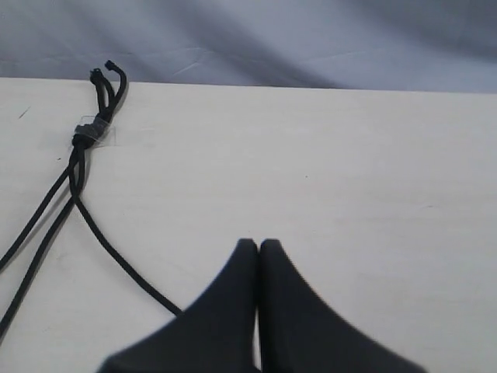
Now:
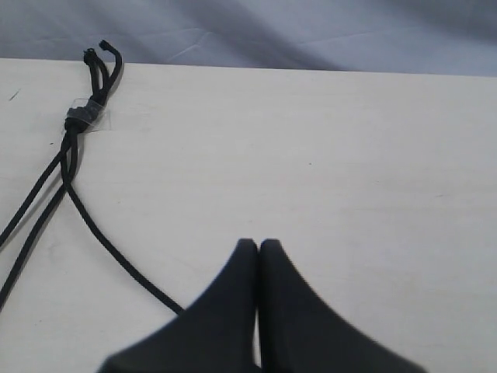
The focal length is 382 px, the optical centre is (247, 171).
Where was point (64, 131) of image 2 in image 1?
[72, 147]
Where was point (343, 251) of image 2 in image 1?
[339, 258]
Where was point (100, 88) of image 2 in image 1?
[106, 106]
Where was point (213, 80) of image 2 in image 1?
[213, 97]
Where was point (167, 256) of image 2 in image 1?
[171, 265]
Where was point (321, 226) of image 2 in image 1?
[318, 235]
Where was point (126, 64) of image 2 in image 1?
[130, 83]
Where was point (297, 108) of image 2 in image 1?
[294, 123]
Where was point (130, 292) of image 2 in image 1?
[136, 299]
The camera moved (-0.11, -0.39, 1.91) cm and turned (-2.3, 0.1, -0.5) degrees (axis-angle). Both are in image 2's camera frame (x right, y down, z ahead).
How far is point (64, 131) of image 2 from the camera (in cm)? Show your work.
Same point in image 1: (72, 147)
Lens distortion: small
With the camera's turn undone = (72, 147) rotated by (2.3, -0.1, 0.5) degrees = (71, 130)
Shift in x = 71 - 64 = 7 px, too small to triangulate
Estimated depth ≈ 45.8 cm
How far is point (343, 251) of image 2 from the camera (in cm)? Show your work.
Same point in image 1: (339, 258)
Lens distortion: small
With the camera's turn undone = (339, 258) rotated by (2.3, -0.1, 0.5) degrees = (337, 243)
Shift in y = 243 - 251 = -8 px, too small to triangulate
Estimated depth ≈ 35.1 cm
